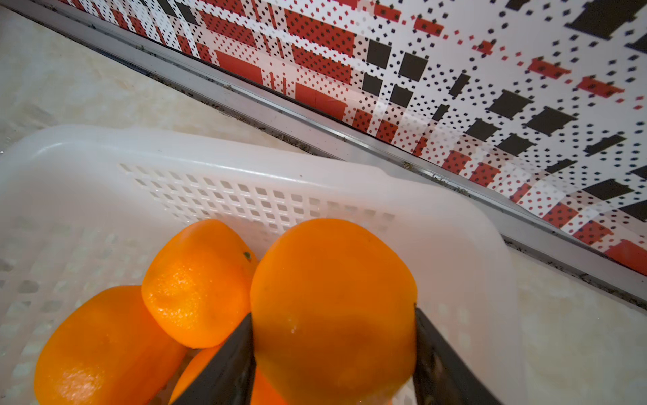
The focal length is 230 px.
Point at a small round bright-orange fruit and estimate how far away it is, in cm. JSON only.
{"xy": [333, 294], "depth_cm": 8.2}
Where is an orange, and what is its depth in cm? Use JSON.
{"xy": [196, 283], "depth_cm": 13.4}
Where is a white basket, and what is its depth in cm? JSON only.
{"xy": [102, 191], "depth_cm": 15.7}
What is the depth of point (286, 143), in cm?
25.7
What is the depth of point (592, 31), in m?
0.118
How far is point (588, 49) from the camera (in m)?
0.124
